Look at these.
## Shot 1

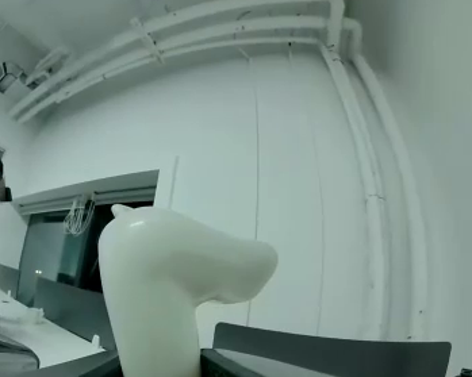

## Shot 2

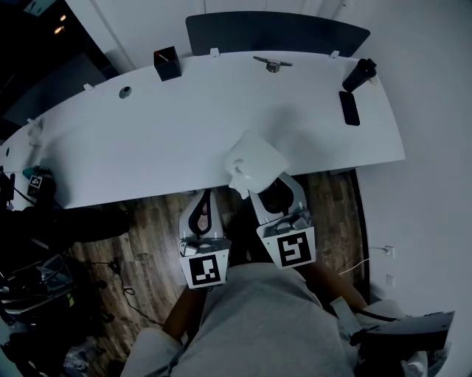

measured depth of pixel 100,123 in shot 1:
5.3 feet.
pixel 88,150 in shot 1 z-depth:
4.8 feet.
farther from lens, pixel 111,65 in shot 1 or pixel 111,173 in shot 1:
Pixel 111,65 in shot 1.
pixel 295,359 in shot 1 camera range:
1.6 feet.
